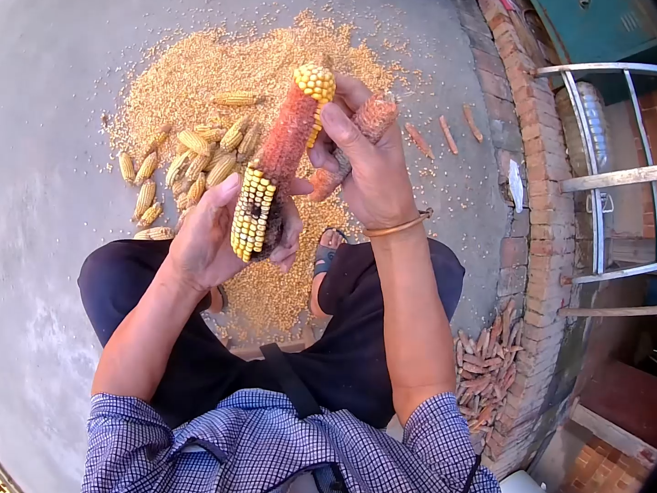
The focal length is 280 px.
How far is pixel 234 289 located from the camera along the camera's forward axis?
2.467 ft

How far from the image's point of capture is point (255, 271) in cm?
75.2

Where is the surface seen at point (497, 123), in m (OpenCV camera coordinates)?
(0.684, -0.466, 0.883)

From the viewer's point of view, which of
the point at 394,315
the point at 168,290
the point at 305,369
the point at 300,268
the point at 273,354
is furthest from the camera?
the point at 300,268

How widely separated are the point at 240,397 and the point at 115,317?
205 mm

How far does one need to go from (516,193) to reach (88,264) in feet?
4.098

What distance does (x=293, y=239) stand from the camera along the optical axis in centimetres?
22.9

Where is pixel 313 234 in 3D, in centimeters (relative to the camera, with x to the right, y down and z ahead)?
(-4.1, -3.2, 76.5)

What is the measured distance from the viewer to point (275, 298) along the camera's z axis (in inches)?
30.51

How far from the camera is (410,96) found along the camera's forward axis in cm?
80.4

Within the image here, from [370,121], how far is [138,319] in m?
0.289

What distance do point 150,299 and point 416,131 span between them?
0.832m

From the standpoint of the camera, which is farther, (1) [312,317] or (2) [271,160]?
(1) [312,317]

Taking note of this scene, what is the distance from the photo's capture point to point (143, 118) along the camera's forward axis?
0.648 metres

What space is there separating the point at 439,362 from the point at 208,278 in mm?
262

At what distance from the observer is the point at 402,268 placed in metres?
0.263

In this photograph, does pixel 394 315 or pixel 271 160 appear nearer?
pixel 271 160

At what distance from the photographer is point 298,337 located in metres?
0.793

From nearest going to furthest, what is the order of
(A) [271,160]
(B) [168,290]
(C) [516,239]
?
(A) [271,160]
(B) [168,290]
(C) [516,239]

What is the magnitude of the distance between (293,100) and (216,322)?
28.64 inches

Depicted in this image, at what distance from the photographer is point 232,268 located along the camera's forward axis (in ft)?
0.853

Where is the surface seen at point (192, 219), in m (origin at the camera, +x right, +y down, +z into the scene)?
(-0.108, -0.022, 0.206)

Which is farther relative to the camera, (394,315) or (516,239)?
(516,239)
